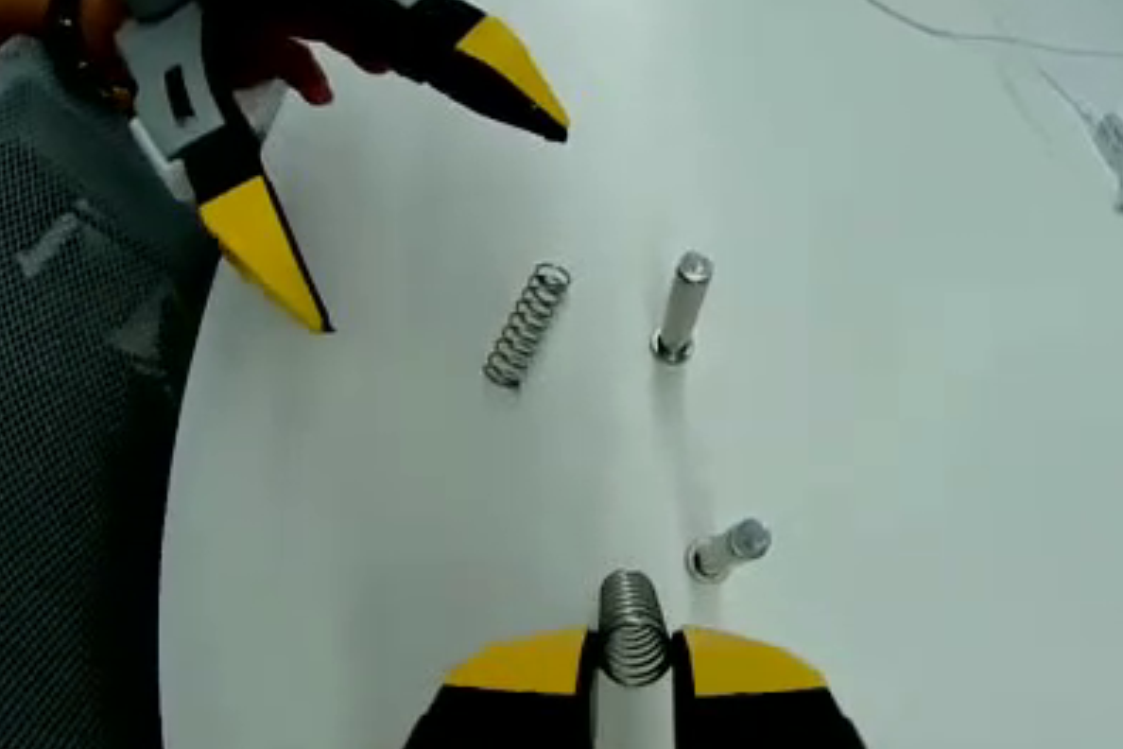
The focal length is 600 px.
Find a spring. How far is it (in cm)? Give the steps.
Location: (534, 307)
Endpoints: (497, 384), (557, 265)
Span in the image = sqrt((557 - 497)**2 + (384 - 265)**2) = 133 px
Physical span ~ 5.6 cm
Depth = focal length * physical span / span in the image = 600 * 5.6 / 133 = 25.3 cm
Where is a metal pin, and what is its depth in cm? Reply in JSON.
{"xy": [673, 341], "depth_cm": 22.8}
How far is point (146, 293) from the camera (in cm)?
21.8
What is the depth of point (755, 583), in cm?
20.4
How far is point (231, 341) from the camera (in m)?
0.227
